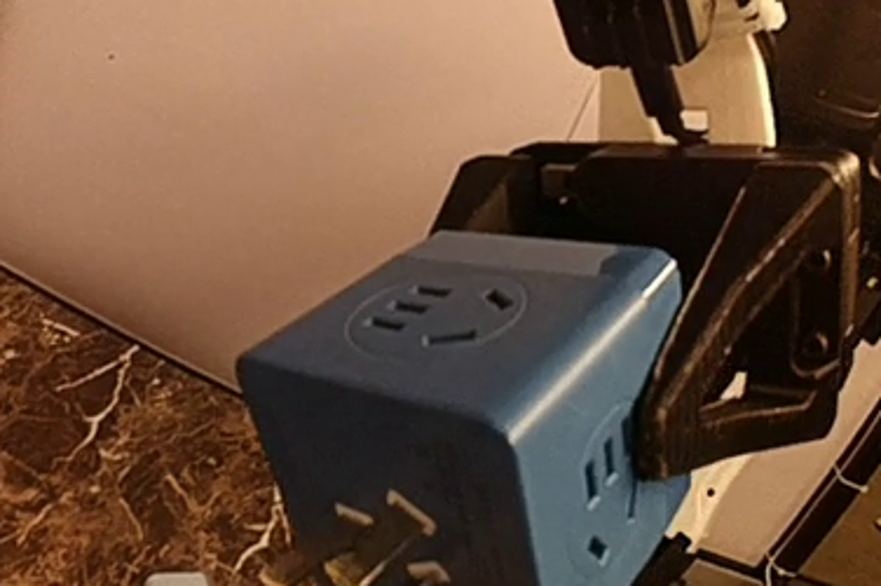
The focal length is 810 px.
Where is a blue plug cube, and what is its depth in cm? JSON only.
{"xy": [446, 413], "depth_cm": 10.8}
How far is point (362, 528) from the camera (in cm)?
13.0
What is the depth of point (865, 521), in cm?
289.0
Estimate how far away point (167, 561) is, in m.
0.508
